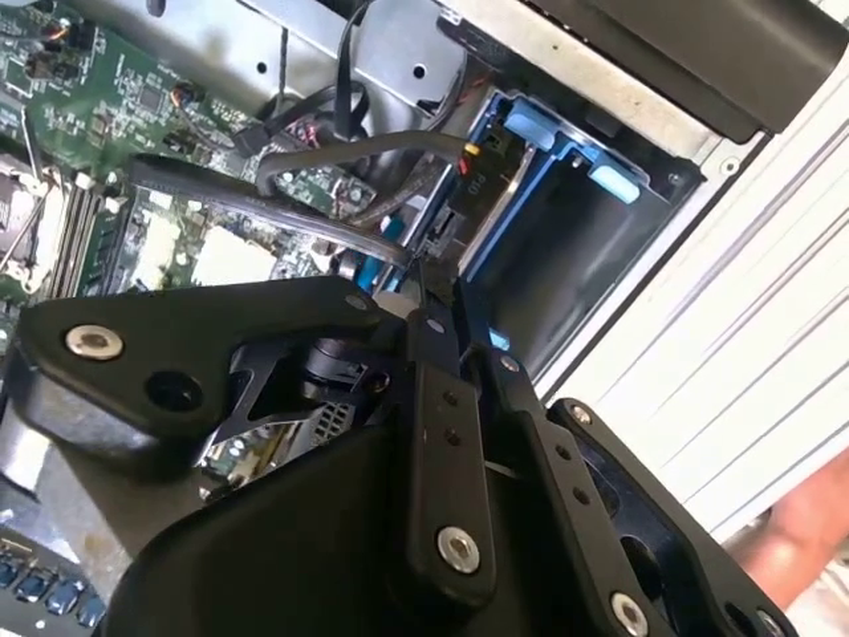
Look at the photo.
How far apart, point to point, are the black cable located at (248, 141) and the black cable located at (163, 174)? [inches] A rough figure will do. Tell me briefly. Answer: 6 inches or so.
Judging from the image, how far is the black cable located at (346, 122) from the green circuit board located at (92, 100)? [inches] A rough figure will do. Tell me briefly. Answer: Best guess: 7 inches.
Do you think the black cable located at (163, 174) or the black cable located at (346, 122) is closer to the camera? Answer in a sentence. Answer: Pretty sure it's the black cable located at (163, 174).
